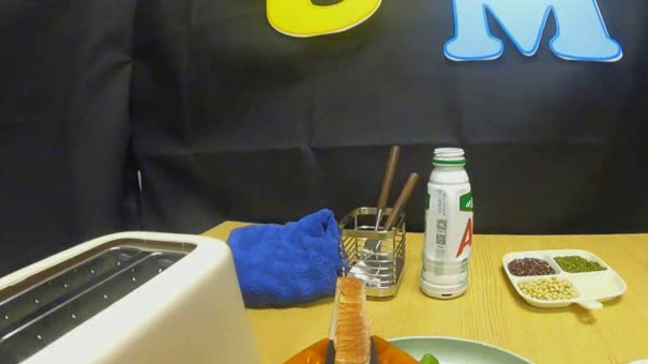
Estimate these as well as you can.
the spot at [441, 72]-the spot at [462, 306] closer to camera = the spot at [462, 306]
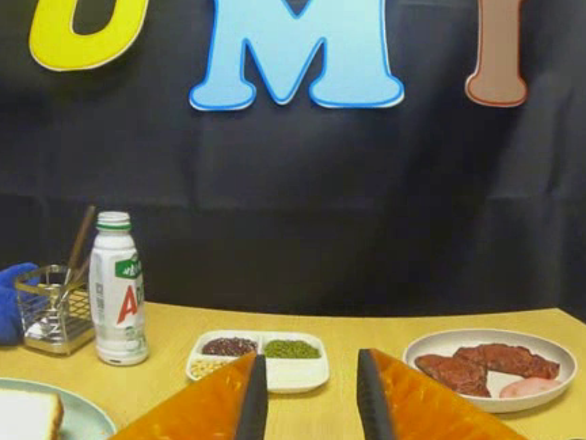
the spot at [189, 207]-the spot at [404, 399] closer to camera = the spot at [404, 399]
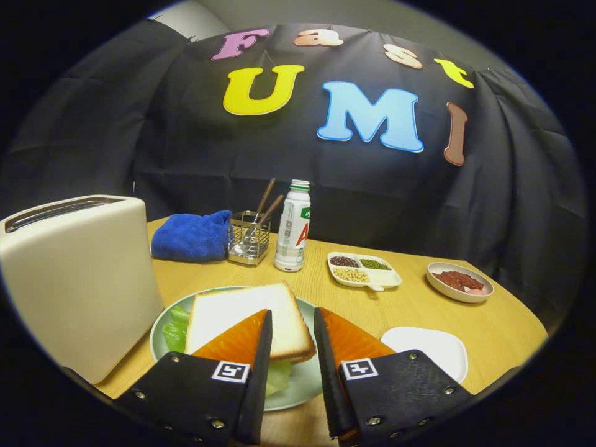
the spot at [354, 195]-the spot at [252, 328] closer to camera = the spot at [252, 328]
